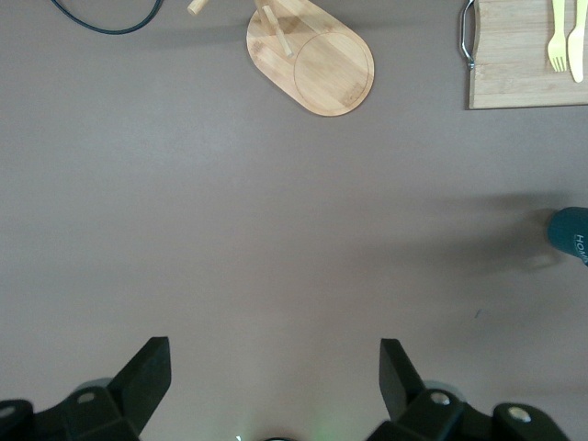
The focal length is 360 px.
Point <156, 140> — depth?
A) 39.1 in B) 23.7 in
B
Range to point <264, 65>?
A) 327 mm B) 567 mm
B
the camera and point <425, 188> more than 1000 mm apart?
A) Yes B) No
B
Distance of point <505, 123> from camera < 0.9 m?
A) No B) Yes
B
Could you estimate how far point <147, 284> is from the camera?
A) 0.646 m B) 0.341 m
A
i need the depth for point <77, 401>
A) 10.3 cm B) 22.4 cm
A
